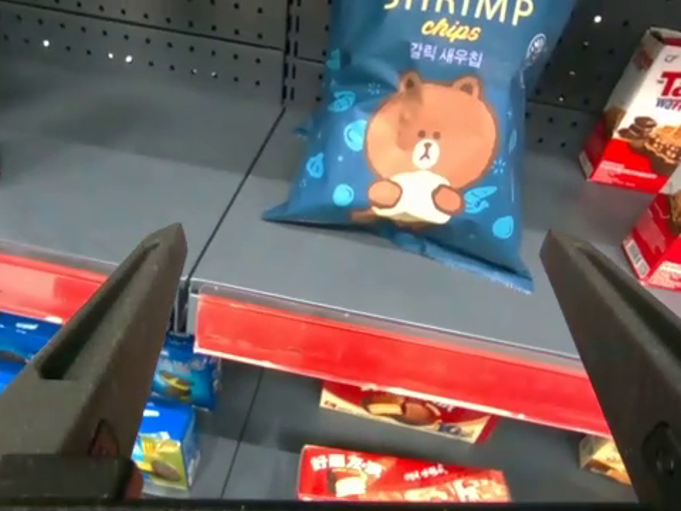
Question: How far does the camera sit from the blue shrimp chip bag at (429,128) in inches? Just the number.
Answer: 11.9

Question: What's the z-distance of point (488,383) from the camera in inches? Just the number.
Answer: 12.0

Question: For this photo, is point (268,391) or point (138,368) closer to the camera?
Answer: point (138,368)

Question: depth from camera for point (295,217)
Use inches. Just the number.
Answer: 13.7

